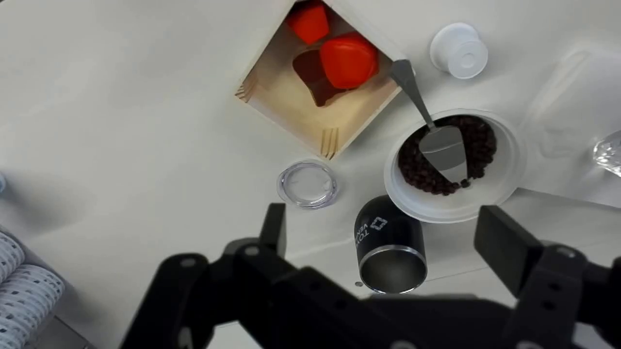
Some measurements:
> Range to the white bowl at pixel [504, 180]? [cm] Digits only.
42.3
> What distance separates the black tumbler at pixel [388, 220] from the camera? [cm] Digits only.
43.8
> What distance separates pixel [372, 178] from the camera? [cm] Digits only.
48.3
